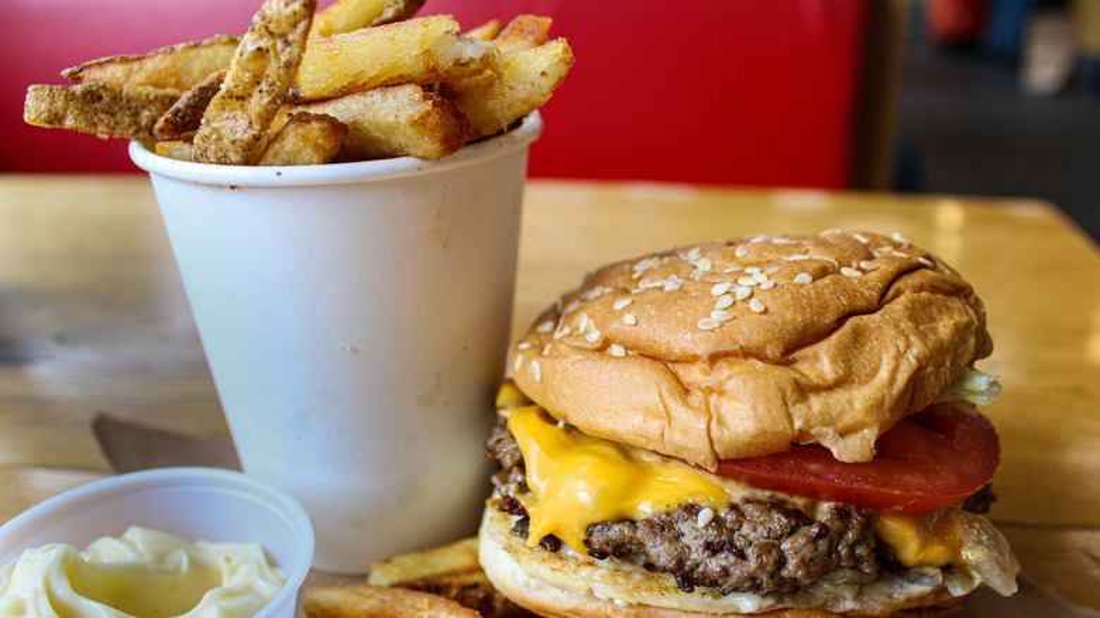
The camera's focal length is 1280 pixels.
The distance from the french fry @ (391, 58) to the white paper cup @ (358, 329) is 6.4 cm.
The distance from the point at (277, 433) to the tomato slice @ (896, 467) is 14.6 cm.
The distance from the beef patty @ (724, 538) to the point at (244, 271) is 12.1 cm.
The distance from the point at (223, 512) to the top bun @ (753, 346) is 13.6 cm.
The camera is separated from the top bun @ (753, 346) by 27.4 cm.
